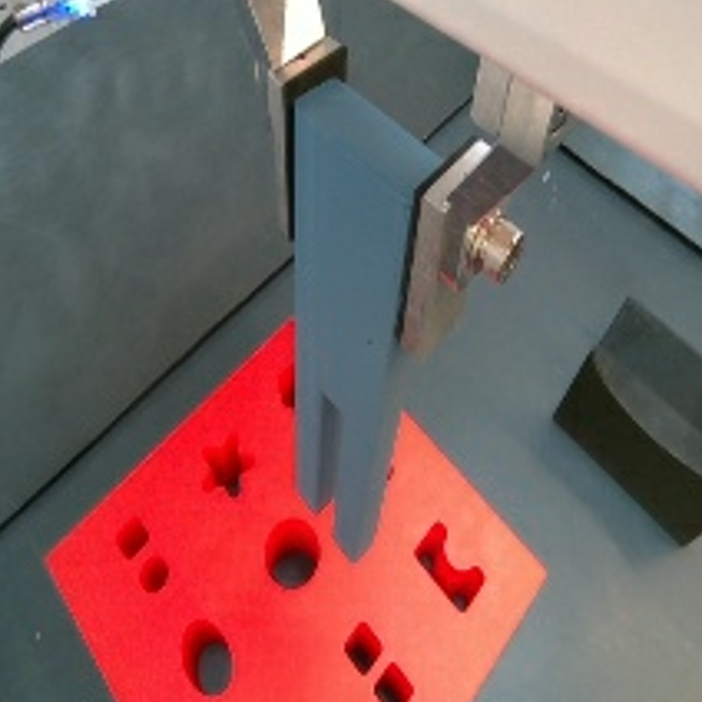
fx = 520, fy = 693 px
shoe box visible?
No.

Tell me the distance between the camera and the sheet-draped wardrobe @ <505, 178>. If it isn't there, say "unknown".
unknown

